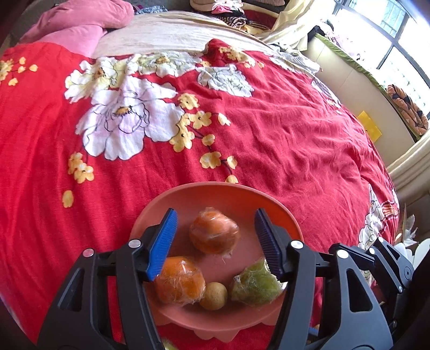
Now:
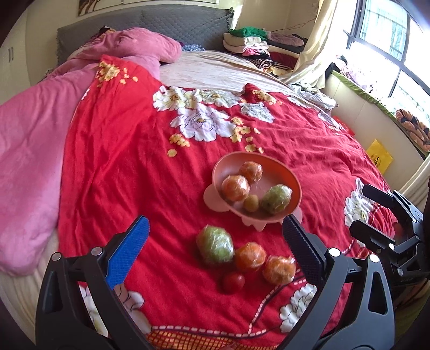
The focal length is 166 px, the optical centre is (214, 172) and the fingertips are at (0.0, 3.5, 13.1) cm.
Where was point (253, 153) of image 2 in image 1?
[215, 182]
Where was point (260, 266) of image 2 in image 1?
out of view
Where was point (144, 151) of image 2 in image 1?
[38, 196]
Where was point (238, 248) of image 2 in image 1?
out of view
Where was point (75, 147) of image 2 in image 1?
out of view
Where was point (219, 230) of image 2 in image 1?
out of view
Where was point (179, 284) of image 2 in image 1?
out of view
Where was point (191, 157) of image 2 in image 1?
[93, 208]
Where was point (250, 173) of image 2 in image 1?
[211, 244]
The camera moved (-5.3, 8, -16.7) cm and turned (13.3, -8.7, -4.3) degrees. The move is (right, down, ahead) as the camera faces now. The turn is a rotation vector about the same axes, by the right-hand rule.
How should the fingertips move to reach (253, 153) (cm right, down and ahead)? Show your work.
In image 1: (215, 182)
Lens distortion: small
Without the rotation = (215, 182) rotated by (-13.3, 8.7, 4.3) degrees = (239, 223)
Disparity in y = 223 - 153 = 70 px
Pixels from centre = 223 - 172 = 51 px
Depth = (focal length * move down - pixels from centre * move ahead) / disparity = (166 * 8 - 51 * (-16.7)) / 70 = (1328 - (-851.7)) / 70 = 2179.7 / 70 = 31.1 cm
Right of the camera = (x - centre x) * depth / focal length = (253 - 214) * 31.1 / 166 = 7.3 cm
Down from the camera = (y - centre y) * depth / focal length = (153 - 172) * 31.1 / 166 = -3.6 cm
Offset = (right, down, depth) - fingertips = (7.3, -3.6, 31.1) - (0.0, 3.5, 13.1) = (7.3, -7.1, 18.0) cm
Would closing now pinch that exact spot? no
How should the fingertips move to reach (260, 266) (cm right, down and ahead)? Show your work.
In image 1: out of view, so can't triangulate
Depth: about 17.6 cm
Right of the camera: about 5.7 cm
Down from the camera: about 11.6 cm
Offset = (right, down, depth) - fingertips = (5.7, 11.6, 17.6) - (0.0, 3.5, 13.1) = (5.7, 8.1, 4.5) cm
Would closing now pinch that exact spot? no
